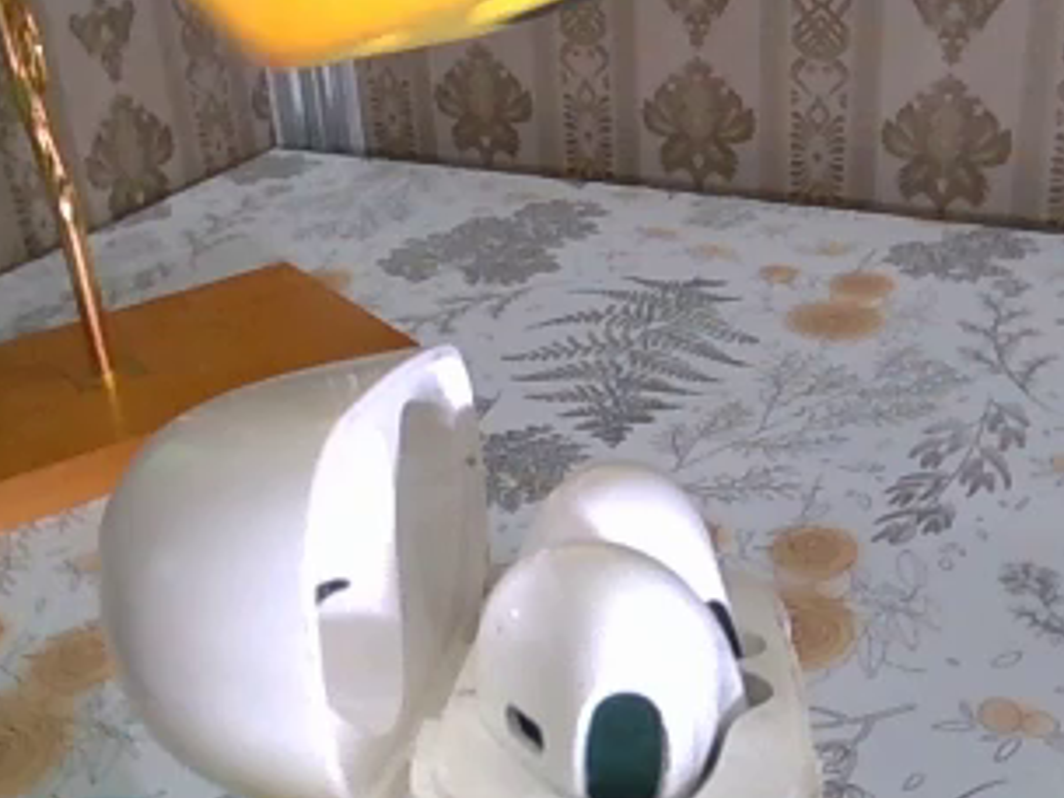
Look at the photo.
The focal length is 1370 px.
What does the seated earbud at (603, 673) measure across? Around 1.4 cm across.
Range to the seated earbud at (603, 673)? I'd estimate 6.3 cm.
